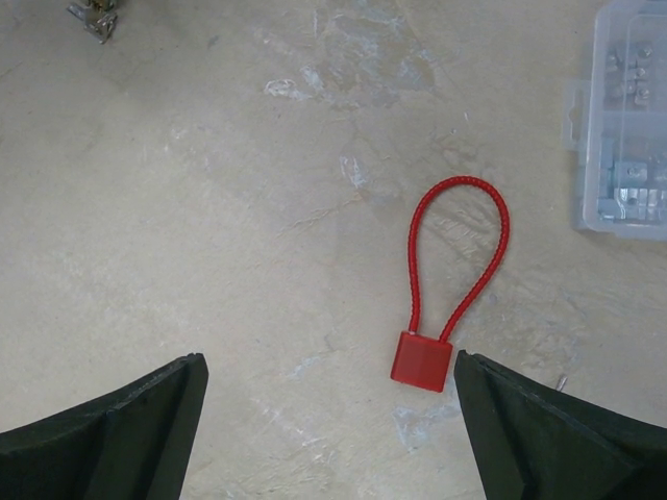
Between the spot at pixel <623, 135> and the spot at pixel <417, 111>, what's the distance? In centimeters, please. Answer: 12.4 centimeters.
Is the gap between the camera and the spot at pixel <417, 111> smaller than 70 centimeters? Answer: Yes.
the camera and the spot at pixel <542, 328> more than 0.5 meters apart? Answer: No.
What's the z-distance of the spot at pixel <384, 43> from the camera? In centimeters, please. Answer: 31.1 centimeters.
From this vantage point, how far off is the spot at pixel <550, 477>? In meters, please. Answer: 0.084 meters.
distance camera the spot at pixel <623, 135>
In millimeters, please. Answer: 258 millimeters.
